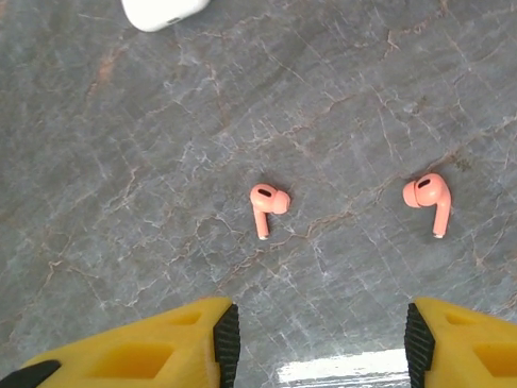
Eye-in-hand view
**Checking alignment with the coral earbud at (265, 205): does the arm go left or right? Reply in plain English.**
In this image, the coral earbud at (265, 205) sits on the gripper's left.

**camera to the coral earbud at (265, 205) distance pls
[mm] Reply in plain English.**
The coral earbud at (265, 205) is at a depth of 232 millimeters.

